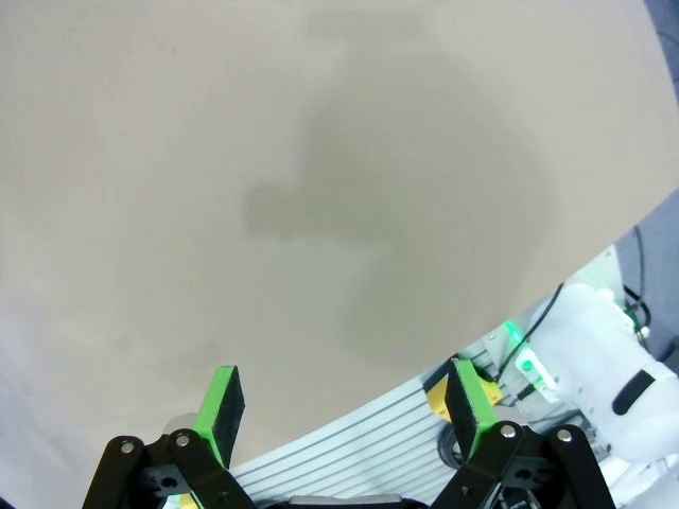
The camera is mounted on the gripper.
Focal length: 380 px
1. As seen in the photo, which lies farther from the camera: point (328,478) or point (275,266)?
point (328,478)
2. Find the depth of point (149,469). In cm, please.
8.2 cm
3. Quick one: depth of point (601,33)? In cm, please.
22.6 cm
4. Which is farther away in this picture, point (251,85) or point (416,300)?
point (416,300)
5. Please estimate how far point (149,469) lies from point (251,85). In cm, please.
22.7 cm
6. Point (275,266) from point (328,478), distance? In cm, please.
50.5 cm
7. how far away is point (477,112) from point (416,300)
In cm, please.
15.6 cm
